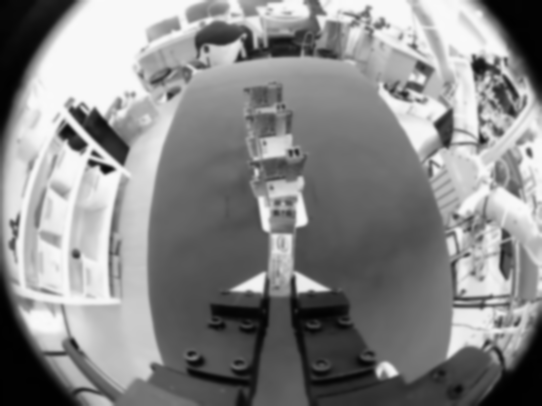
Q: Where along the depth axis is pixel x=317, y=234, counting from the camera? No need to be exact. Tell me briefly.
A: 0.31 metres from the camera.
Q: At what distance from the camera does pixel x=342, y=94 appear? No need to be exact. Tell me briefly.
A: Approximately 0.45 metres.
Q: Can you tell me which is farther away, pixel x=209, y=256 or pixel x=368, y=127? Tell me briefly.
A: It would be pixel x=368, y=127.
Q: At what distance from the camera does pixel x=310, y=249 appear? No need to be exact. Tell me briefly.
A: It's roughly 0.30 metres from the lens.
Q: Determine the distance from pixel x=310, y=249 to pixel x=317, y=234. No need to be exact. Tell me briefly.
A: roughly 0.03 metres
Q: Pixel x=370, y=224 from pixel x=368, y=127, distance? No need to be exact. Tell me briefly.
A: Best guess: 0.27 metres.
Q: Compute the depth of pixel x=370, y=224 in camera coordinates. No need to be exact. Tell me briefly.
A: Pixel x=370, y=224 sits about 0.31 metres away.
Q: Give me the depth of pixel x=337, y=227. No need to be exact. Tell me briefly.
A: Maybe 0.31 metres.
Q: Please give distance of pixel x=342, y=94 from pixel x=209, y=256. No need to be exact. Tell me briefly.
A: Looks like 0.57 metres.
